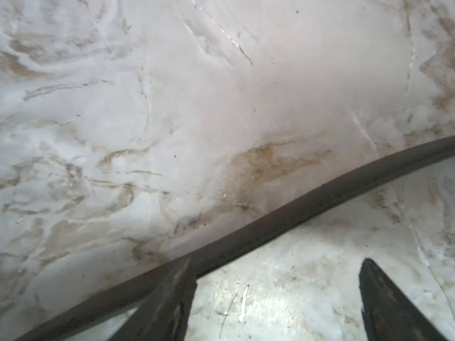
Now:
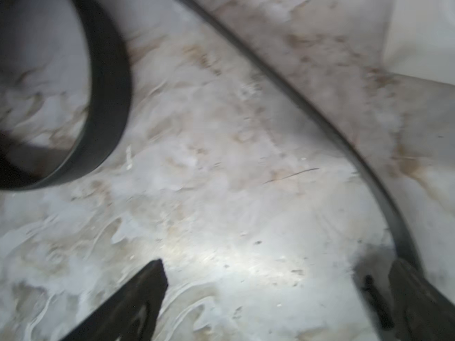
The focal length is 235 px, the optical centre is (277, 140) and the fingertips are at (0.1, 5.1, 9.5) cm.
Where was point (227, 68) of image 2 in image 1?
[411, 217]
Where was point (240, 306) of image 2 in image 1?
out of view
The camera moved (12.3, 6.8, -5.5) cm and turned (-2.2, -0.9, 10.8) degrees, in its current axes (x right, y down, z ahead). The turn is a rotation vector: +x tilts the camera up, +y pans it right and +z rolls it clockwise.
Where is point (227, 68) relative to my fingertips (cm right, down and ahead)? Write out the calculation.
Same point in image 1: (411, 217)
Lens distortion: small
Corrected for the turn = (411, 217) rotated by (2.2, 0.9, -10.8) degrees = (426, 181)
Disparity in x = 426 − 227 = 199 px
Pixels from centre = 426 − 277 = 149 px
Depth = (focal length × move right − pixels from centre × move ahead) / disparity = (235 × 12.3 − 149 × (-5.5)) / 199 = (2890.5 − (-819.5)) / 199 = 3710 / 199 = 18.6 cm
Right of the camera ≈ -4.0 cm
Down from the camera ≈ -5.3 cm
From the fingertips = (right, down, depth) − fingertips = (-4.0, -5.3, 18.6) − (0.1, 5.1, 9.5) = (-4.1, -10.4, 9.1) cm
Is that point where the fingertips would close? no
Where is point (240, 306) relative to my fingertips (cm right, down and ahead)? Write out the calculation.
Same point in image 1: out of view, so can't triangulate
Depth ≈ 18.6 cm
Right of the camera ≈ -2.9 cm
Down from the camera ≈ 12.3 cm
From the fingertips = (right, down, depth) − fingertips = (-2.9, 12.3, 18.6) − (0.1, 5.1, 9.5) = (-3.0, 7.2, 9.1) cm
Is that point where the fingertips would close? no
